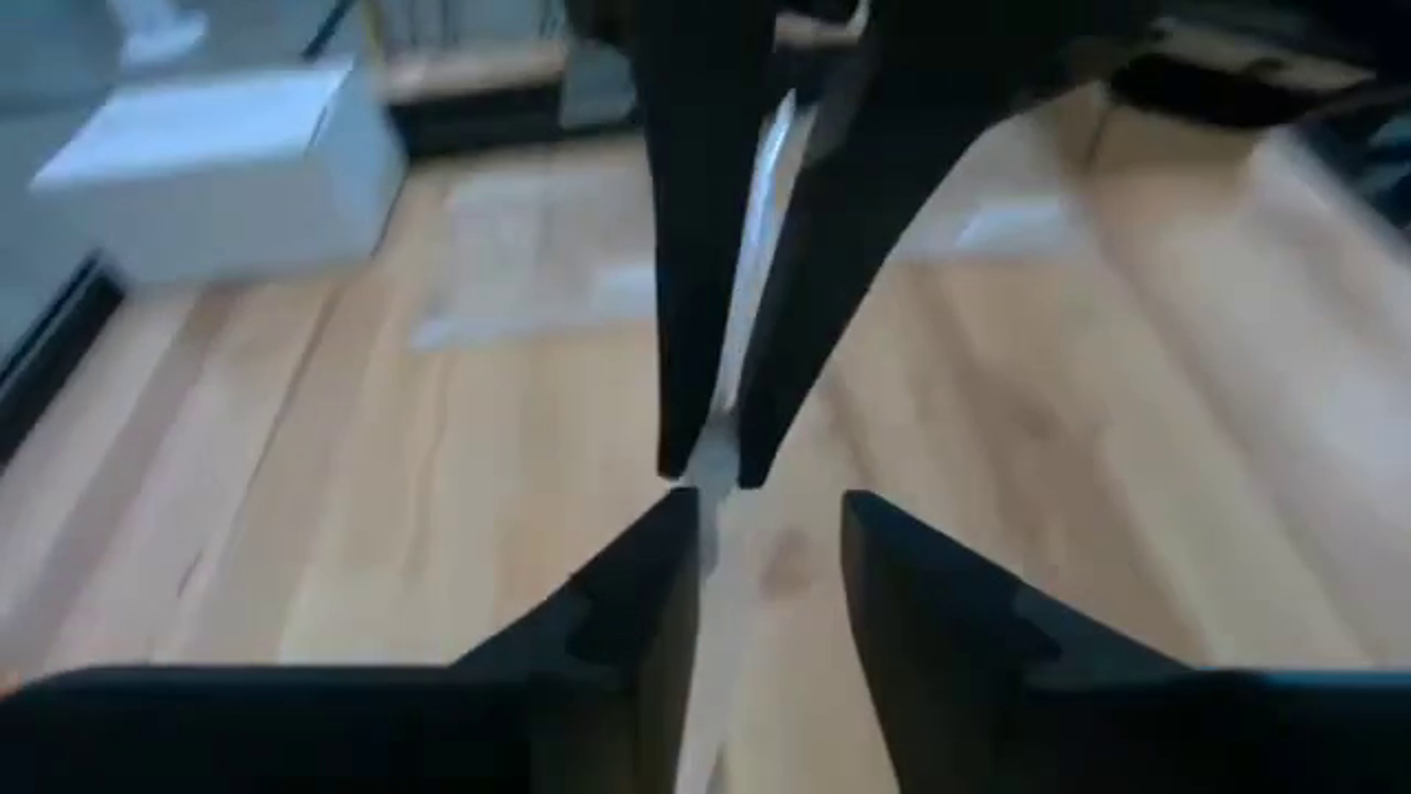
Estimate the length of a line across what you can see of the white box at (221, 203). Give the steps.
Physical span ≈ 12.4 cm
Endpoints: (207, 80), (230, 279)
Span in the image = sqrt((230 - 207)^2 + (279 - 80)^2) = 200 px
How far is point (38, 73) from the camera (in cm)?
254.7
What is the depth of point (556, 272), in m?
0.41
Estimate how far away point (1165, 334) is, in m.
0.34
